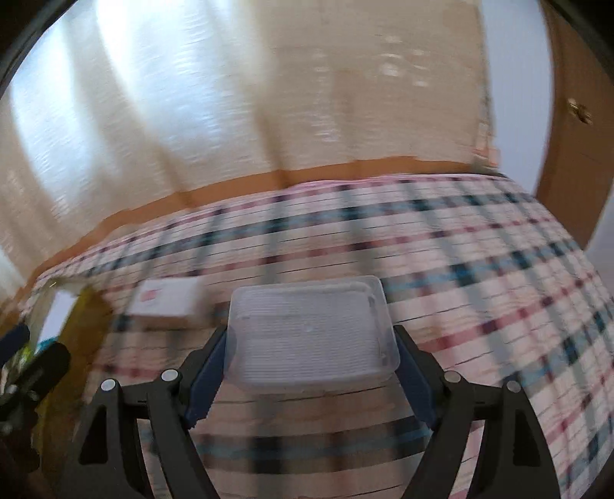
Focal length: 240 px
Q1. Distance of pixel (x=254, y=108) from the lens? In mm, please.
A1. 228 mm

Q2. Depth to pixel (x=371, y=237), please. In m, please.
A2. 0.222 m

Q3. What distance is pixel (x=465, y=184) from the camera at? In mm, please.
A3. 271 mm

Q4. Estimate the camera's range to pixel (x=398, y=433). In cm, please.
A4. 10.4 cm

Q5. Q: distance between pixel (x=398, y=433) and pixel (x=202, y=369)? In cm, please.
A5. 11.2 cm

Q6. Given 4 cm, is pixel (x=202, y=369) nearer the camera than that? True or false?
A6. false

